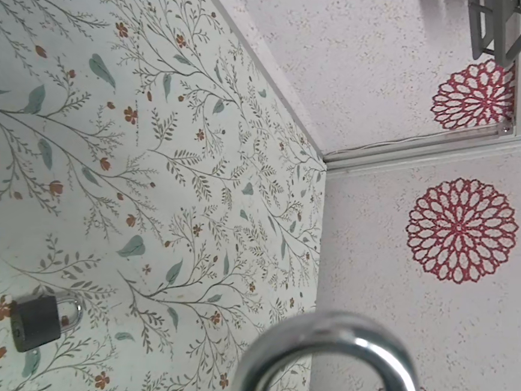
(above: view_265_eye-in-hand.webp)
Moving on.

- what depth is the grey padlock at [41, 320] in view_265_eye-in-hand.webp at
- Approximately 33.0 cm
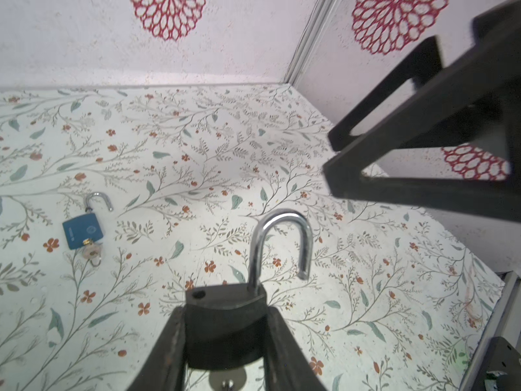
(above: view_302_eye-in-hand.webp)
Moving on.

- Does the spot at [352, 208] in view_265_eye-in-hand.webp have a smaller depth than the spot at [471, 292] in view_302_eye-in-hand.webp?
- No
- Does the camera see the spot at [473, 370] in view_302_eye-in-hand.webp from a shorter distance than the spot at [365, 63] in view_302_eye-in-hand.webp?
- Yes
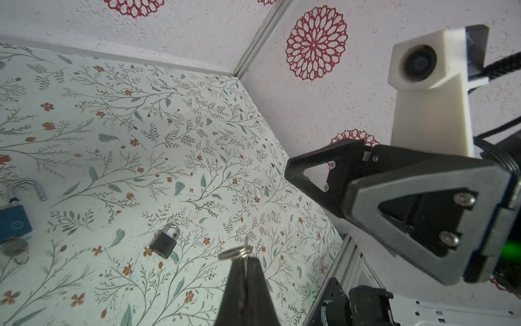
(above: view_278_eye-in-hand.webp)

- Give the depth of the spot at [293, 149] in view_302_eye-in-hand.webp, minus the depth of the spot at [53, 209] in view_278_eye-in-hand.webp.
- 29.3 cm
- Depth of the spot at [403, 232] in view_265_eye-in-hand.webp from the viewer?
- Approximately 79.5 cm
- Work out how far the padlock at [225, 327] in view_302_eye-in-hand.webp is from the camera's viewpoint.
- Approximately 8.0 cm
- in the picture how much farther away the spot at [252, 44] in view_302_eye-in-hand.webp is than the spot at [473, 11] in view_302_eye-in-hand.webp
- Approximately 13.7 cm
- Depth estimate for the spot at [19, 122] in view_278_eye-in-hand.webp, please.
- Approximately 27.1 cm
